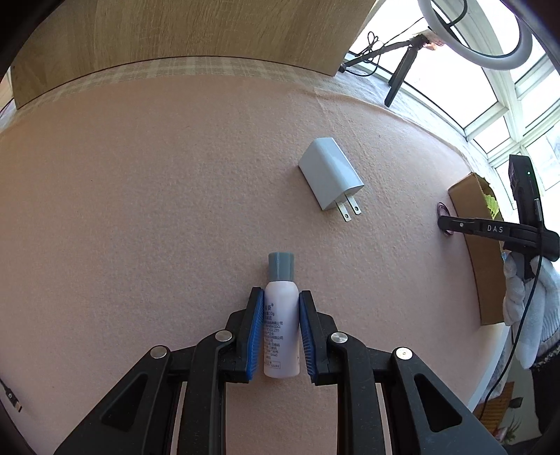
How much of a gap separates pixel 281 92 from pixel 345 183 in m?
0.157

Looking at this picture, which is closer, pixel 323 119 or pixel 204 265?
pixel 204 265

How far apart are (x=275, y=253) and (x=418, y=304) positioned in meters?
0.155

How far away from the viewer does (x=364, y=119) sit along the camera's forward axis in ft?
0.829

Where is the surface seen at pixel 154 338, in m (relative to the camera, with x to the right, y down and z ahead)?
(-0.072, 0.056, 0.096)

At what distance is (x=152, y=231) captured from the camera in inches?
4.56

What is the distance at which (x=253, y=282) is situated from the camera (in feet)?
0.422

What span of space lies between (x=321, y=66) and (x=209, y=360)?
394 millimetres

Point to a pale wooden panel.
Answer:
(182, 31)

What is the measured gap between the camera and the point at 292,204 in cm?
15.8

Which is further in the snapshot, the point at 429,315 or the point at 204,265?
the point at 429,315

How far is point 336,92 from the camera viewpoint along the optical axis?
248 mm

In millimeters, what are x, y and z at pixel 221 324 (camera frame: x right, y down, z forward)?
(-34, 49, 113)

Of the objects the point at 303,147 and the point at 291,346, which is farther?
the point at 303,147

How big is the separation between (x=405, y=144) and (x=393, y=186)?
131mm

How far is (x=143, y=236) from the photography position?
0.113 metres

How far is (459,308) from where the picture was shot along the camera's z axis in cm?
20.2

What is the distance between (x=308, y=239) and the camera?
0.152m

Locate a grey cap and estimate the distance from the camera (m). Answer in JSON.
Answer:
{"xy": [281, 267], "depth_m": 0.118}
